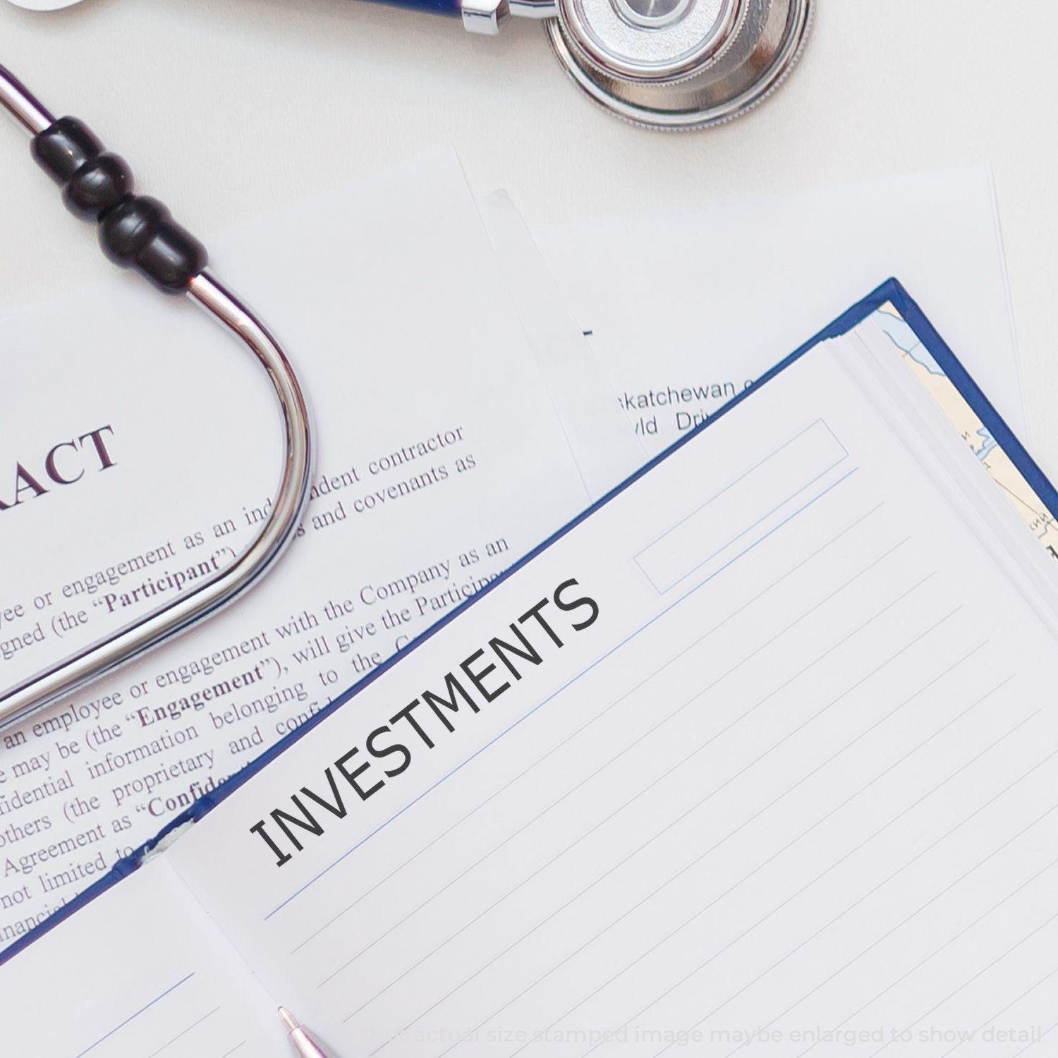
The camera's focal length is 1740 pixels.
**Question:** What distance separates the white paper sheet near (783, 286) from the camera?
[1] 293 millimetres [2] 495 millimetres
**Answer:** [1] 293 millimetres

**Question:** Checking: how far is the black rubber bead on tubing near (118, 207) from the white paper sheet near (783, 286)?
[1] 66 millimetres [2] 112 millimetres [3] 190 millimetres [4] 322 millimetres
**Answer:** [2] 112 millimetres

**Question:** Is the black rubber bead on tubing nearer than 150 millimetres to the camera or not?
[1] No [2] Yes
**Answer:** [1] No

